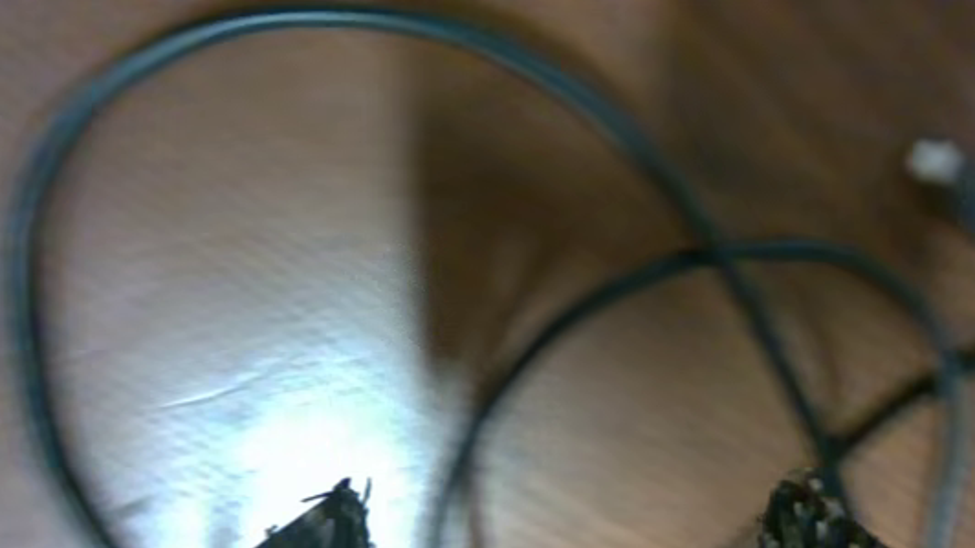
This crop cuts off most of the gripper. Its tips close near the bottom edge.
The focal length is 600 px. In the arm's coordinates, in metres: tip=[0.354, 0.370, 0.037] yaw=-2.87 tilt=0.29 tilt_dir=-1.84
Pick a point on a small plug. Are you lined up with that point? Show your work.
Small plug: pixel (937, 165)
Going straight down, the gripper lands at: (527, 444)
Error right in the image ≈ 0.093 m
Error up in the image ≈ 0.063 m
Image right, in the arm's axes = (cos(yaw), sin(yaw)) = (cos(-2.87), sin(-2.87)) = (-0.963, -0.268)
Image up, in the arm's axes = (-sin(yaw), cos(yaw)) = (0.268, -0.963)
Move = error right × image right + error up × image up = 0.093 × (-0.963, -0.268) + 0.063 × (0.268, -0.963) = (-0.073, -0.086) m
Goal = tip + move = (0.354, 0.370) + (-0.073, -0.086) = (0.281, 0.284) m
Distance to move = √((-0.073)² + (-0.086)²) = 0.113 m
Lined up (within 0.02 m)? 0.113 ≥ 0.02, so no
